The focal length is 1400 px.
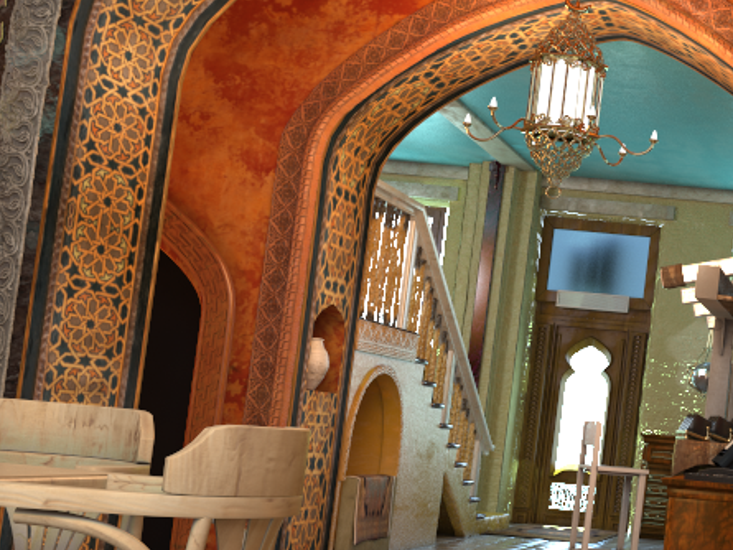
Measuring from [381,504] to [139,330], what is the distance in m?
4.28

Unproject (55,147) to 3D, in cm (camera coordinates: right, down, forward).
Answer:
(-142, -60, 784)

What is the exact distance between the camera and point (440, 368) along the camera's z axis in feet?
46.9

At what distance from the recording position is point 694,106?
13.5m

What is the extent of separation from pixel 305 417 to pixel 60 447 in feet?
19.6

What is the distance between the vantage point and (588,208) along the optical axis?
1808 centimetres

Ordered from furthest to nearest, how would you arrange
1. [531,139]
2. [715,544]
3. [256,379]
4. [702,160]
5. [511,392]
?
[511,392], [702,160], [256,379], [531,139], [715,544]

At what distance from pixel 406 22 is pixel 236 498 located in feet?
25.1

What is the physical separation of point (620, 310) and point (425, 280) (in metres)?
4.80

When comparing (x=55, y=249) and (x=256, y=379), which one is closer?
(x=55, y=249)

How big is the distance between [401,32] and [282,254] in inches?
70.3

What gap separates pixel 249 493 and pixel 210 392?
738 cm

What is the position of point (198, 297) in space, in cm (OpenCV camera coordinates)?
(-121, 19, 1191)

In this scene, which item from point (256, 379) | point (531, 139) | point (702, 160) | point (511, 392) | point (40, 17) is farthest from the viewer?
point (511, 392)

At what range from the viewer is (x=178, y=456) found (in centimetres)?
344

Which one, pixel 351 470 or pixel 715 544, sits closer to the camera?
pixel 715 544

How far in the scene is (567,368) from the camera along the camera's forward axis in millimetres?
18208

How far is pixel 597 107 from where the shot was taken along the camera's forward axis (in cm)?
930

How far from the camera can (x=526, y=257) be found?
17963 mm

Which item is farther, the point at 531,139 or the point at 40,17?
the point at 531,139

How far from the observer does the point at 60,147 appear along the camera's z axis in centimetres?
788

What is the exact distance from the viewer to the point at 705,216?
17.6 meters

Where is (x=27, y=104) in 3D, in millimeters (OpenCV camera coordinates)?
(-1525, -793, 7757)
